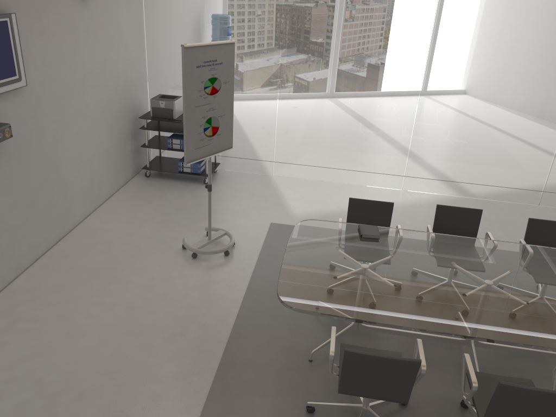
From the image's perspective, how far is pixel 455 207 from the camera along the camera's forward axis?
453cm

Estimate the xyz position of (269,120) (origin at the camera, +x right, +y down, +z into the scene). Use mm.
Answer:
(-126, -1236, 6785)

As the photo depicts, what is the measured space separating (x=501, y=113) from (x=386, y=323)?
4.41 meters

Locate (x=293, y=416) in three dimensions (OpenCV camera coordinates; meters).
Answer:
(0.10, 1.39, 3.21)

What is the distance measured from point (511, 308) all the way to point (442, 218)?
4.73 feet

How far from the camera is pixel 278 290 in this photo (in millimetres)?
3273

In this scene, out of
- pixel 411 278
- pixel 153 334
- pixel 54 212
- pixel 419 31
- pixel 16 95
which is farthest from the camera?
pixel 419 31

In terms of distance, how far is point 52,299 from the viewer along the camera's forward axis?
4182 mm

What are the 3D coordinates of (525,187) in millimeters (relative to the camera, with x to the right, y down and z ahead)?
(3414, -288, 6632)

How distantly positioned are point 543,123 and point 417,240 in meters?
3.45

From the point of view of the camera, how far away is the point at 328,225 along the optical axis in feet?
13.7

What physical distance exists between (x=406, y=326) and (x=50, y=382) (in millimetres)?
2461

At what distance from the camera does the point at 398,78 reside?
20.6 feet

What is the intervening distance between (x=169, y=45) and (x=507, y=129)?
4.65m

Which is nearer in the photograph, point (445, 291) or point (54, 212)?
point (445, 291)

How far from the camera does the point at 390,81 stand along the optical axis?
20.7 feet

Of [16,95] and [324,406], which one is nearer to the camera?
[324,406]

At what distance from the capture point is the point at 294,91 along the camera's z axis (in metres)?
6.56

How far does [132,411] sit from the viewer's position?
10.4 ft

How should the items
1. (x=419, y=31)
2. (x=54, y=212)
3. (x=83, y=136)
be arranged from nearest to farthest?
(x=54, y=212) < (x=83, y=136) < (x=419, y=31)

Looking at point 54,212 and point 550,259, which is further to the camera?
point 54,212

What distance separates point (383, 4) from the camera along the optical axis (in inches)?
234

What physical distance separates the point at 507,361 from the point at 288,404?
6.00 ft
